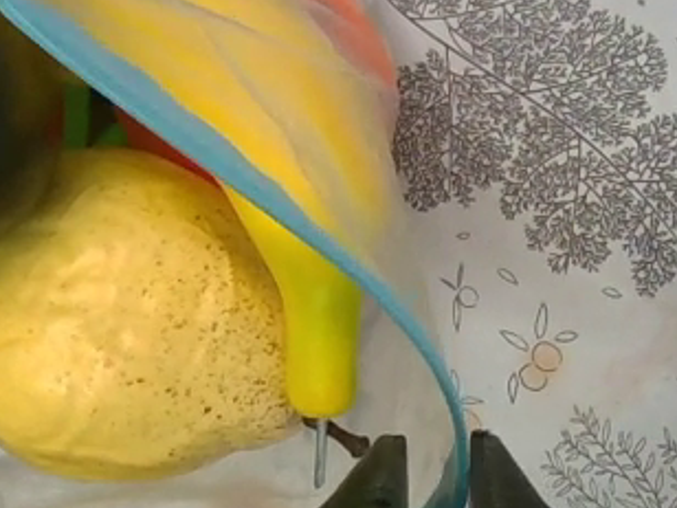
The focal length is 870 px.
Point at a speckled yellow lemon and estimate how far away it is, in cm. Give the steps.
Location: (104, 333)
Edge pixels: (40, 206), (187, 469)
Span in the image = √((187 − 40)² + (469 − 206)²) = 301 px
Actual span ≈ 6.2 cm
Depth = focal length × actual span / span in the image = 870 × 6.2 / 301 = 17.9 cm
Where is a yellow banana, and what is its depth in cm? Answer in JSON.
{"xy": [220, 36], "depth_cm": 15.2}
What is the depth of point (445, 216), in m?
0.28
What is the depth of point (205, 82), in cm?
14.5
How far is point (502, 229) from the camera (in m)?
0.27
